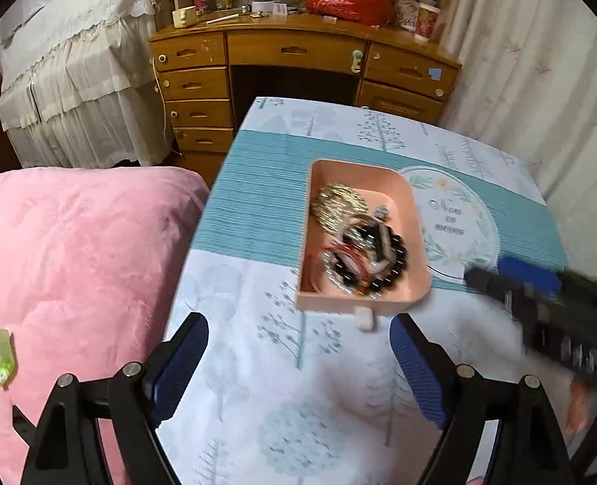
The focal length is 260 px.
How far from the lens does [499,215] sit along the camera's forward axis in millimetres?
349

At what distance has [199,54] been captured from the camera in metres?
0.747

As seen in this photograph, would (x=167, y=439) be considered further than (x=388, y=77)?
No

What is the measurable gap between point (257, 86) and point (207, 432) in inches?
41.42

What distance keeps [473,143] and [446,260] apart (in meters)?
0.347

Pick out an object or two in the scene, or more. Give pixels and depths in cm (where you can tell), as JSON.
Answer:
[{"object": "tree-print tablecloth", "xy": [297, 384], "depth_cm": 22.4}, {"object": "wooden desk", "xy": [297, 57], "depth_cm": 75.1}, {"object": "pink tray", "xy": [418, 231], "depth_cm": 26.7}, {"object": "curtain", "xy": [530, 65]}, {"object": "pink quilt", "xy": [63, 265]}]

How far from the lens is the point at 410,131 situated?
0.440 metres

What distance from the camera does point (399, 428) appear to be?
200mm

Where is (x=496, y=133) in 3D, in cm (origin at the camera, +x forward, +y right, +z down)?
(52.0, 54.8, -30.5)

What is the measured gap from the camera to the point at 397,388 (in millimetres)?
222

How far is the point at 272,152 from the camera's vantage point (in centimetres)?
37.9

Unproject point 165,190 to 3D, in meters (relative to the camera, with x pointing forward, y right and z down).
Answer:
(0.505, -0.288, -0.114)

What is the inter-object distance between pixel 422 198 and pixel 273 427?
351 mm

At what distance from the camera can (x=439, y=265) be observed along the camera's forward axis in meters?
0.295

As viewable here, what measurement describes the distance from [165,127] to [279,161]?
3.372ft

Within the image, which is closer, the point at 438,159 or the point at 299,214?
the point at 299,214

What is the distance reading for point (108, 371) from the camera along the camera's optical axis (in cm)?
32.2

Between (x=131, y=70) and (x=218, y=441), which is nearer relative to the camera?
(x=218, y=441)
